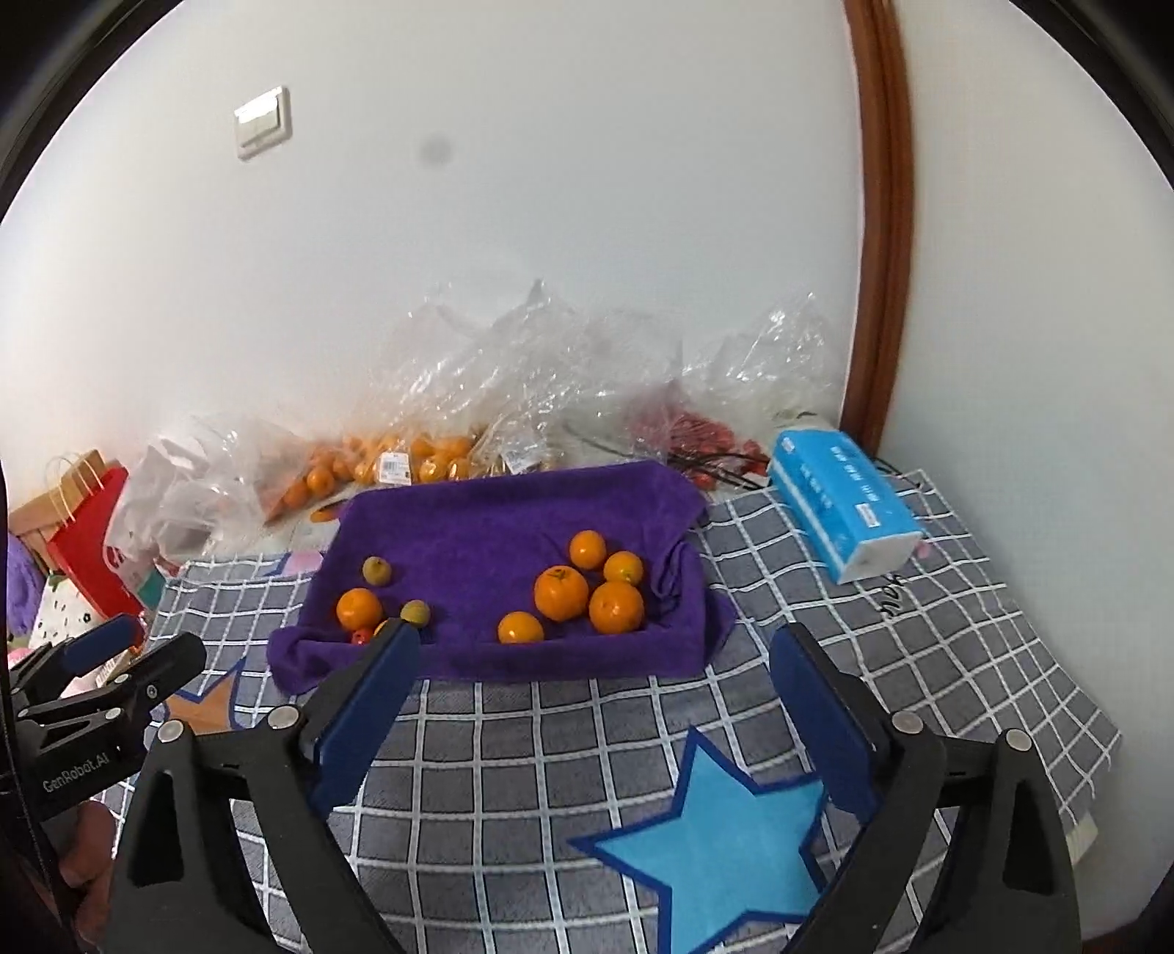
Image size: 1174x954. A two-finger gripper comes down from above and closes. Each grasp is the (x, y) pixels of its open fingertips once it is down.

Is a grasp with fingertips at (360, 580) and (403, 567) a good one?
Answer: Yes

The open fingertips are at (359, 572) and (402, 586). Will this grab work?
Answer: Yes

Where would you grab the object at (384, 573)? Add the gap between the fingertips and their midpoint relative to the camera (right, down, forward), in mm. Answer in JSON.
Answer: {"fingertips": [[360, 591], [402, 566]], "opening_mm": 47, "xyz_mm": [-199, 73, 384]}

